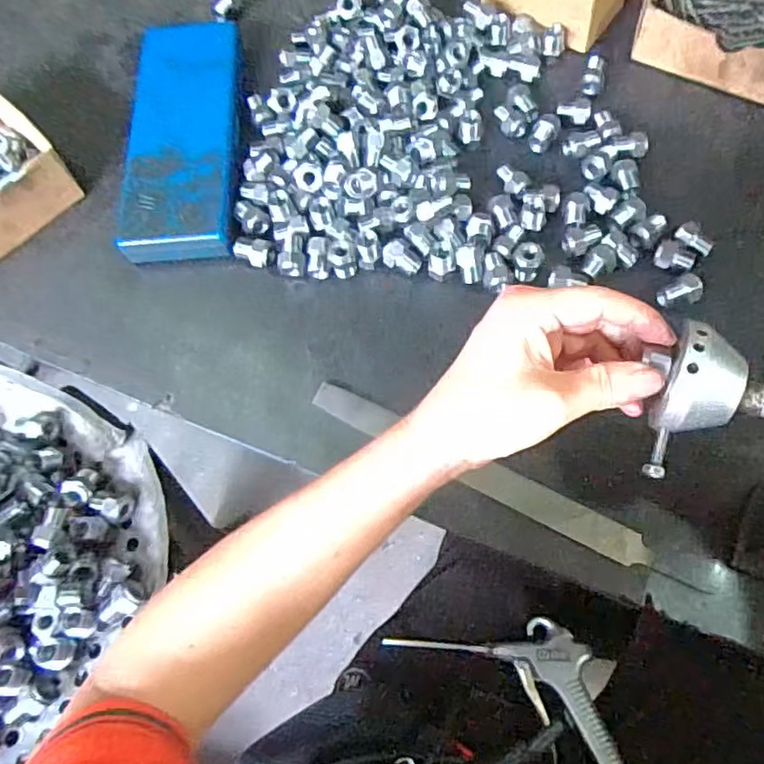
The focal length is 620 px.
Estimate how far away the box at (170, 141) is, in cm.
54.2
